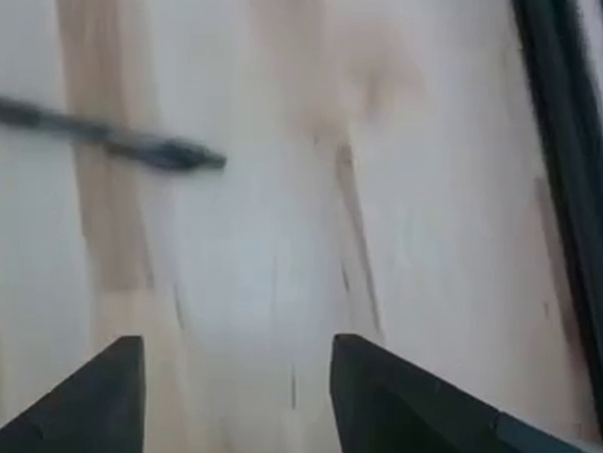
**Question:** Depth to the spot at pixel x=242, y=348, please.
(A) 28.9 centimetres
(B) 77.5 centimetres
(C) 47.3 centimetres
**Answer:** A

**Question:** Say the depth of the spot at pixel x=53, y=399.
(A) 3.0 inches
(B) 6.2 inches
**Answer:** A

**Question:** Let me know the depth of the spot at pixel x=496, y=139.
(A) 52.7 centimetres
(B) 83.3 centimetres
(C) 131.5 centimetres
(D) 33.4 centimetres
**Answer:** D

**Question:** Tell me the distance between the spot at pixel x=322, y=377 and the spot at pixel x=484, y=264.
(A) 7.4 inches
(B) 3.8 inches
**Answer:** B

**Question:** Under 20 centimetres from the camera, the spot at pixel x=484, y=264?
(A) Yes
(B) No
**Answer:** B

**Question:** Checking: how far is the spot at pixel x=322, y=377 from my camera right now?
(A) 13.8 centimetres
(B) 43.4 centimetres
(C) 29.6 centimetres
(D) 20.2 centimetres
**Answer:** C

